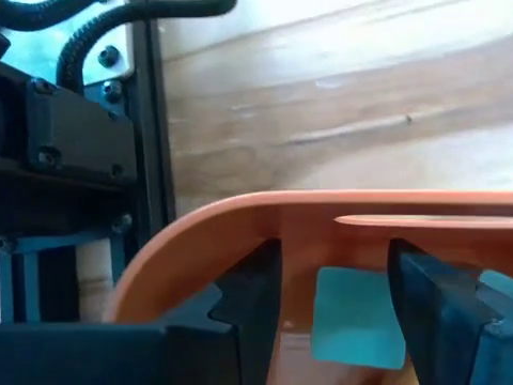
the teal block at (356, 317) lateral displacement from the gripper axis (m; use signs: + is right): 0.007
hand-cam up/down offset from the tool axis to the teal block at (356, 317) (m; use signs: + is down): 0.023
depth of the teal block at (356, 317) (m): 0.117
